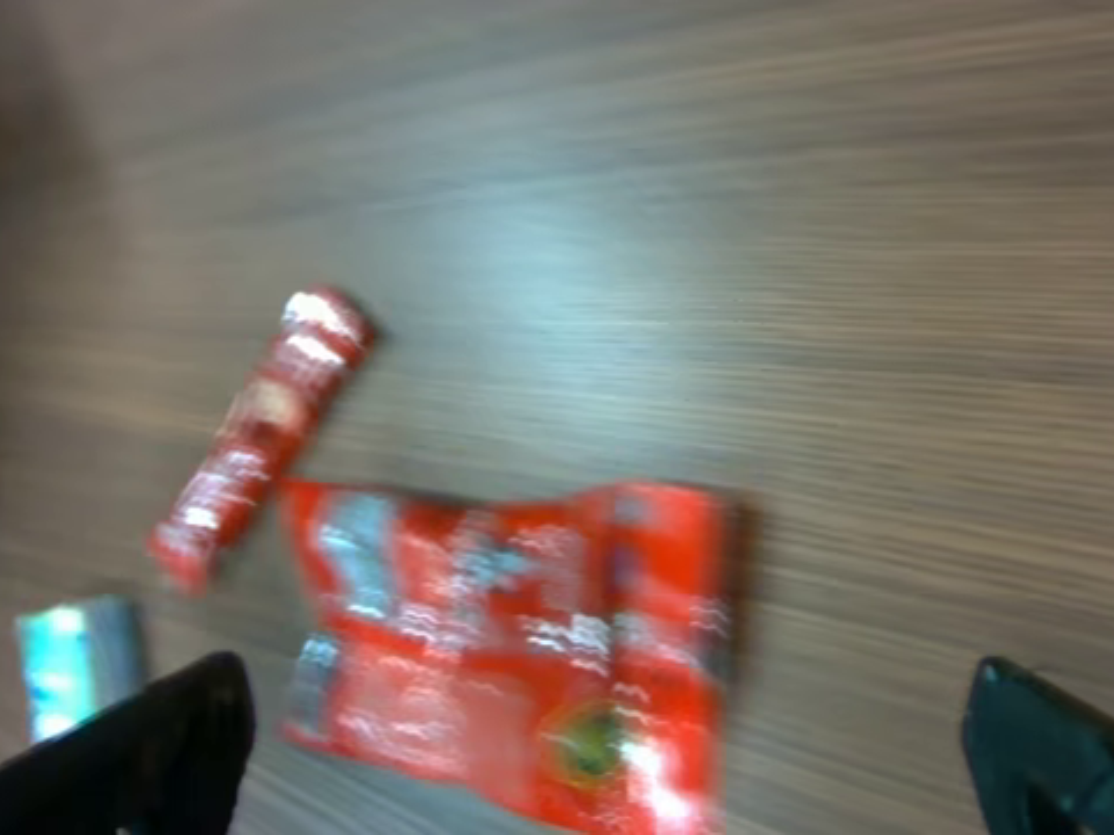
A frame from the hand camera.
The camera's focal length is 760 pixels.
the thin red foil sachet located at (323, 339) breadth:
33 millimeters
